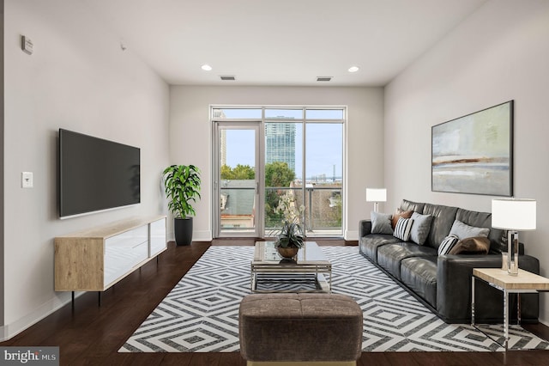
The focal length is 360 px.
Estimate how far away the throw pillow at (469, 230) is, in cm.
346.5
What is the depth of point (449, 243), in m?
3.387
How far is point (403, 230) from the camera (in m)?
4.621
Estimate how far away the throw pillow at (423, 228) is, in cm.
430.5
